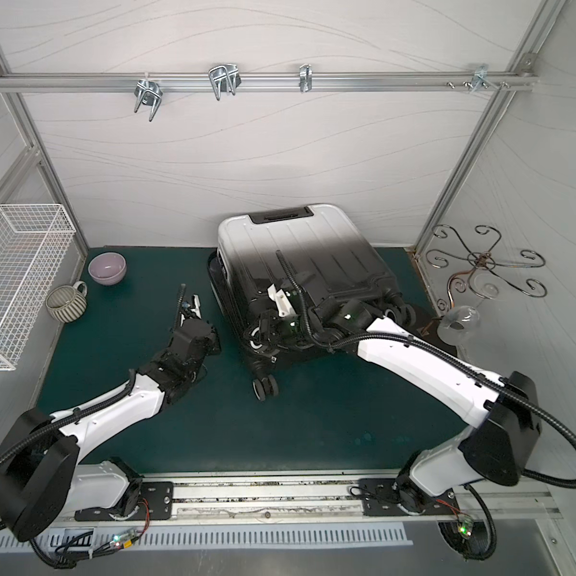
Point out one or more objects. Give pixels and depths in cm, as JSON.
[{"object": "purple ceramic bowl", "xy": [106, 268], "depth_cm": 114.0}]
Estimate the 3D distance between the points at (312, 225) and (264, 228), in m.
0.140
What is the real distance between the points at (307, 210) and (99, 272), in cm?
67.5
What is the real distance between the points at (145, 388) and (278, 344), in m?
0.262
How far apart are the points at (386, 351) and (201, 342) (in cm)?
31.5
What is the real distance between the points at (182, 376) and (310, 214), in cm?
62.0
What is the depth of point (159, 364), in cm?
66.4
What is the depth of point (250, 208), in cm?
115.3
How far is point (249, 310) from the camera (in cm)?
77.1
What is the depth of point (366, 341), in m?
0.528
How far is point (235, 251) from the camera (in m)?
0.902
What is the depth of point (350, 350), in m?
0.553
